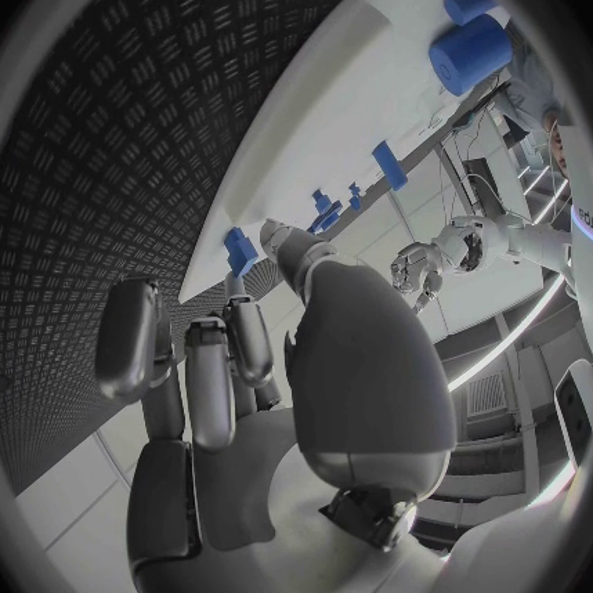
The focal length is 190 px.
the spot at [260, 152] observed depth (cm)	7.7
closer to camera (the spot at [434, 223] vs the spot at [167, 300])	spot at [167, 300]
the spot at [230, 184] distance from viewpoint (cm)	9.1
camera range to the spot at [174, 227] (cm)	9.3
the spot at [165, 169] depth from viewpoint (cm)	6.0
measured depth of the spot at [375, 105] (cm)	7.9
